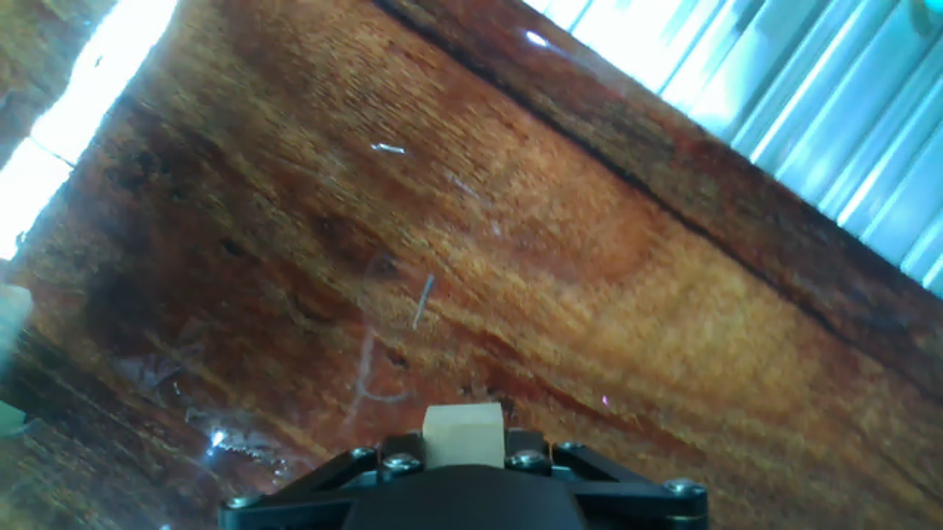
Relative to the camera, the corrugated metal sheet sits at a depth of 489 millimetres.
